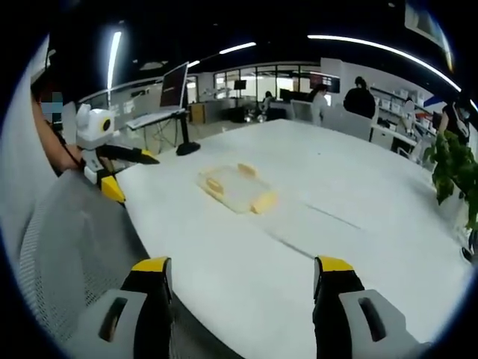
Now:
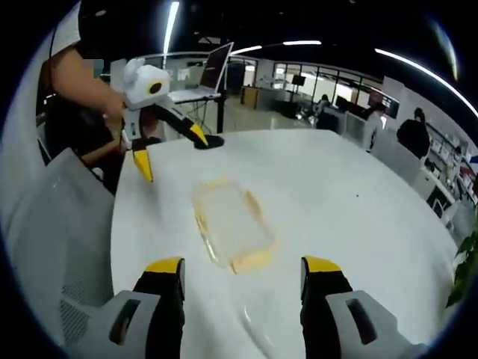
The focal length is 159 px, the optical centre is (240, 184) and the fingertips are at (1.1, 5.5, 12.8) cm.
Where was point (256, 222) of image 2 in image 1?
[254, 181]
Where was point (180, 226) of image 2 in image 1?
[197, 203]
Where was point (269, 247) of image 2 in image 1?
[272, 190]
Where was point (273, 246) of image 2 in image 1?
[274, 190]
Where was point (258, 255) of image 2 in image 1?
[266, 196]
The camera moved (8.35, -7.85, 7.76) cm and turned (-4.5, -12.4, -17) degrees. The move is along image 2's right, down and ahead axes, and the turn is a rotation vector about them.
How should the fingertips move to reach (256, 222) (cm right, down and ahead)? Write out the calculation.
Match in image 1: (254, 181)
Lens distortion: small
With the camera's turn undone = (254, 181) rotated by (4.5, 12.4, 17) degrees = (292, 178)
Shift in y = 178 − 222 = -44 px
Pixels from centre = 178 − 184 = -6 px
Depth = (focal length × move down − pixels from centre × move ahead) ÷ shift = (159 × (-7.85) − (-6) × 7.76) ÷ (-44) = (-1248.15 − (-46.56)) ÷ (-44) = -1201.59 ÷ (-44) = 27.3 cm
Right of the camera ≈ 2.8 cm
Down from the camera ≈ 6.7 cm
Offset = (right, down, depth) − fingertips = (2.8, 6.7, 27.3) − (1.1, 5.5, 12.8) = (1.7, 1.2, 14.5) cm
Would closing now pinch that exact spot? no
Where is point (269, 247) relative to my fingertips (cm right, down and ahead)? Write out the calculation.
Match in image 1: (272, 190)
Lens distortion: too large to triangulate
Estimated depth ≈ 23.8 cm
Right of the camera ≈ 4.7 cm
Down from the camera ≈ 10.2 cm
Offset = (right, down, depth) − fingertips = (4.7, 10.2, 23.8) − (1.1, 5.5, 12.8) = (3.6, 4.7, 11.0) cm
Would closing now pinch that exact spot? no
